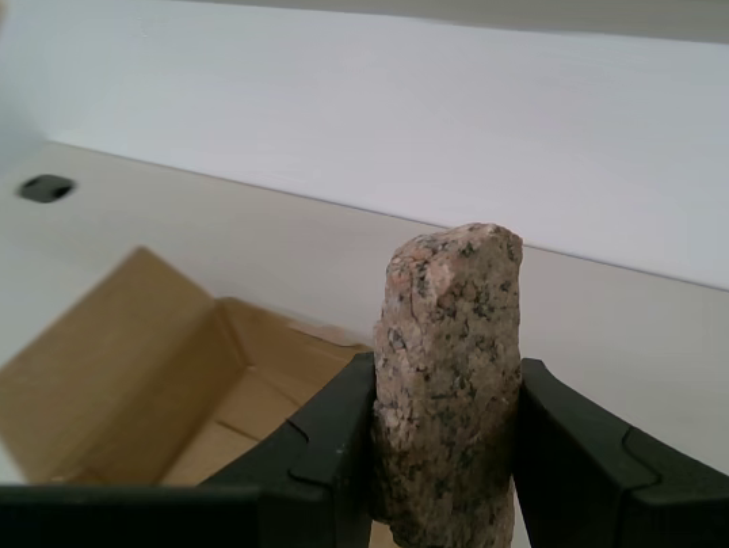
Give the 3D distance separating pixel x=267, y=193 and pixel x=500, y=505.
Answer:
Approximately 27.0 inches
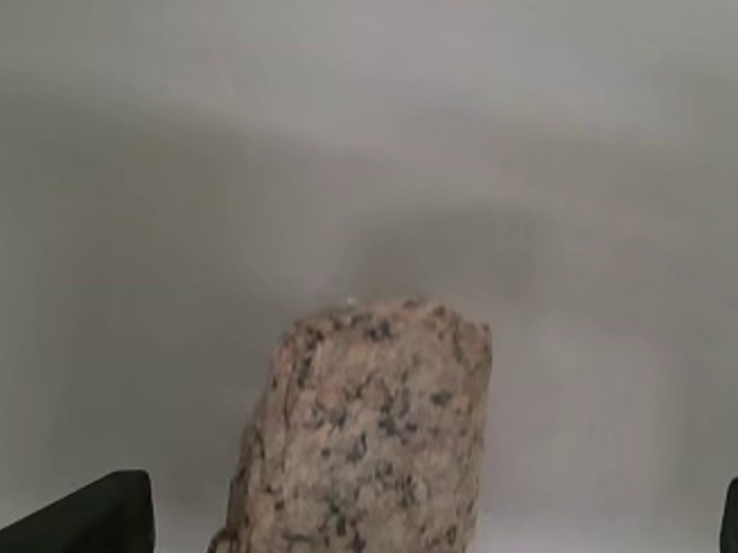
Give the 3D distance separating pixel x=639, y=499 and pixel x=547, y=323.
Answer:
Approximately 1.2 inches
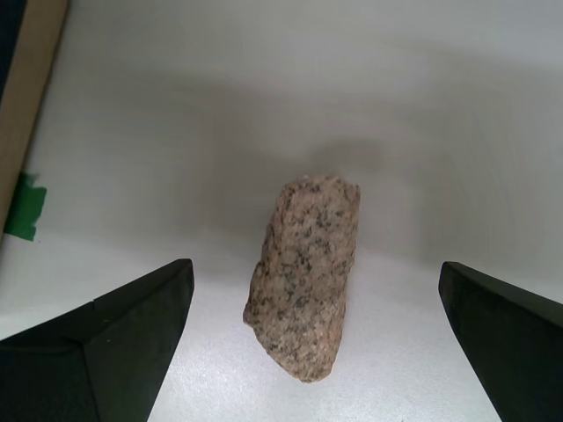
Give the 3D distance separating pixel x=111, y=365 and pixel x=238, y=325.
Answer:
Approximately 2.9 inches
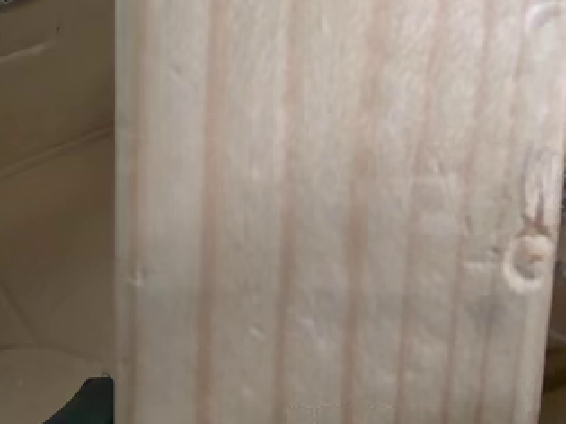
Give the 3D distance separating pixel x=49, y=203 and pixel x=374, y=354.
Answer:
Approximately 9.6 inches
